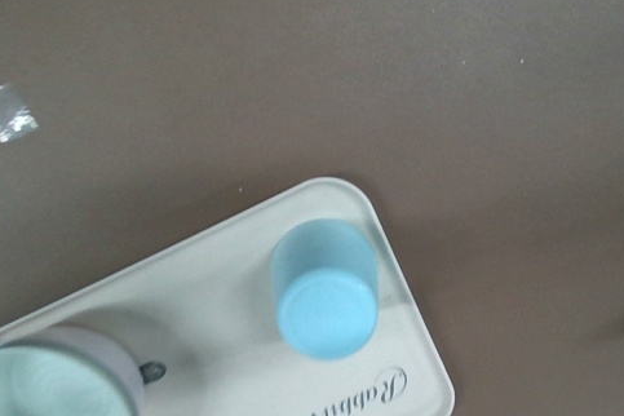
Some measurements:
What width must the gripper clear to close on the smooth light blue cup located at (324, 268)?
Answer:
It's about 5.7 cm across.
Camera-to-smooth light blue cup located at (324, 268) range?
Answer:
That's 27.1 cm.
